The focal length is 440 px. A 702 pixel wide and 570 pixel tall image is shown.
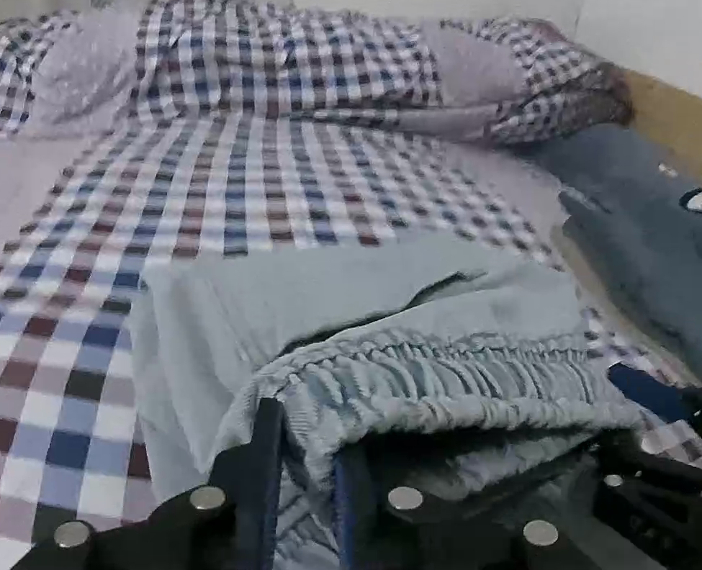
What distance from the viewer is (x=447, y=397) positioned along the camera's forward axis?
0.121 metres

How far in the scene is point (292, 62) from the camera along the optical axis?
0.813 m

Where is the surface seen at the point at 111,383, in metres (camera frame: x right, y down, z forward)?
(-0.139, 0.058, 0.233)

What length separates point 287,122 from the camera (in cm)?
81.5

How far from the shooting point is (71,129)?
2.163 feet

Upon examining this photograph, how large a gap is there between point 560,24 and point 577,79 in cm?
54.7

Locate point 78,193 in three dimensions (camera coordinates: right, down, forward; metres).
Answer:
(-0.315, -0.111, 0.450)

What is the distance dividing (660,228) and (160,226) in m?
0.707

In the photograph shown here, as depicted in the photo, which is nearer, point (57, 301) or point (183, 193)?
point (57, 301)

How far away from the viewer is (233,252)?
393 mm

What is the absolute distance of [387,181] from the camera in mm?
627

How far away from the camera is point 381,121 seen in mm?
890

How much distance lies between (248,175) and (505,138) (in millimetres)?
706

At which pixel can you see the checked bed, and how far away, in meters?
(34, 304), 0.275 meters

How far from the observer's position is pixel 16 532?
0.142 meters

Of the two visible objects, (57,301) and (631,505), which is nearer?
(631,505)

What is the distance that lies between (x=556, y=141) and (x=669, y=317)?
75.2 cm

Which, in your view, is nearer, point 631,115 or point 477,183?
point 477,183
